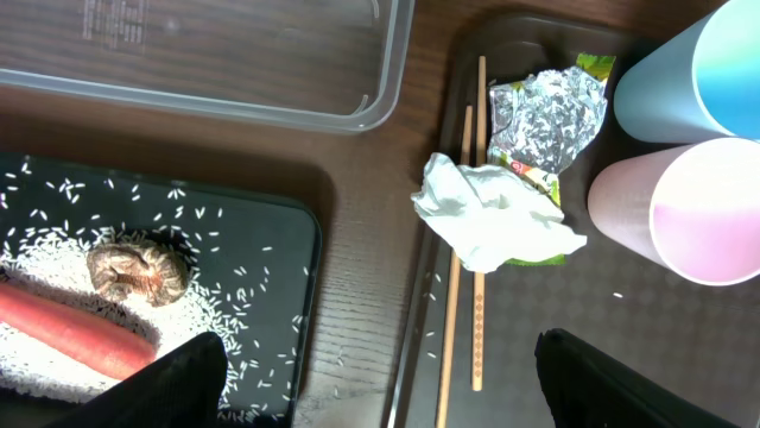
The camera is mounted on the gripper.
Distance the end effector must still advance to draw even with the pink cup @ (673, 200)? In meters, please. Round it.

Approximately 0.15 meters

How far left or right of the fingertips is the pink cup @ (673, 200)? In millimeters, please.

Right 182 millimeters

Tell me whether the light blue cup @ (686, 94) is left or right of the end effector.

Right

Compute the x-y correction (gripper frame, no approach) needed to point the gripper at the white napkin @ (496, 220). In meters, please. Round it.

Right 0.07 meters; down 0.04 meters

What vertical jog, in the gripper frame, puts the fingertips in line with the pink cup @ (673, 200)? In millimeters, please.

Down 25 millimeters

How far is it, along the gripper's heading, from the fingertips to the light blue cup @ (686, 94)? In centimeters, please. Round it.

Approximately 13 centimeters

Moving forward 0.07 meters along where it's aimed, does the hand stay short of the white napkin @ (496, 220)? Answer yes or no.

Yes

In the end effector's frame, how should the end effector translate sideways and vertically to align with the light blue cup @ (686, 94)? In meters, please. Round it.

Right 0.16 meters; up 0.04 meters

